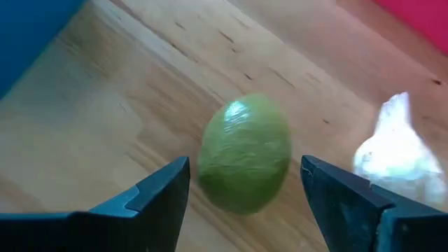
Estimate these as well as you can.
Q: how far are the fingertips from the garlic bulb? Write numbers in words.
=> Eight centimetres.
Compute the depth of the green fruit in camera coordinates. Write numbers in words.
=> Eleven centimetres.
